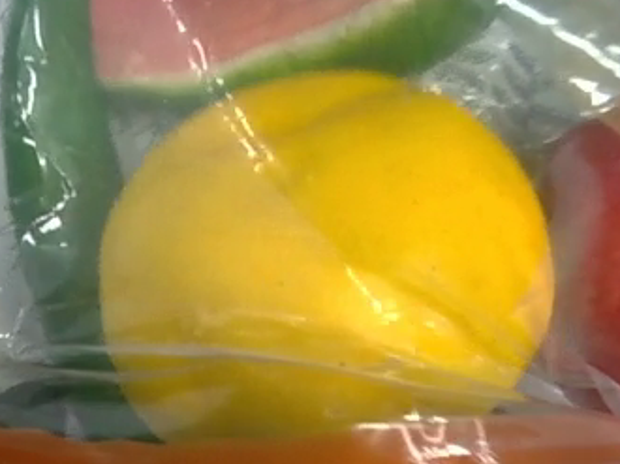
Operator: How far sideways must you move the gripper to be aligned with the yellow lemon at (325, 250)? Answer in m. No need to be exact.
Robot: 0.01 meters right to line up with the yellow lemon at (325, 250).
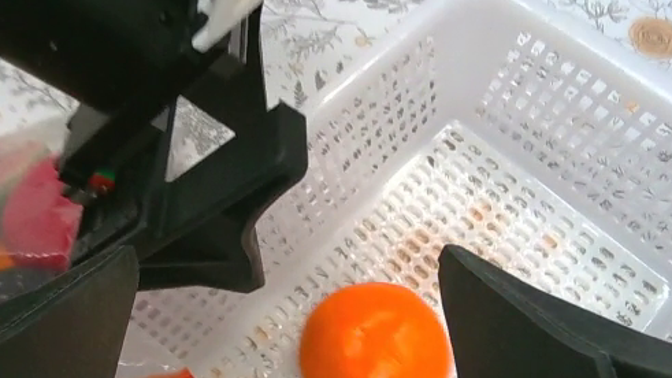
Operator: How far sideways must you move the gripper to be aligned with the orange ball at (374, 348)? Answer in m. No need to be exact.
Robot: 0.05 meters right to line up with the orange ball at (374, 348).
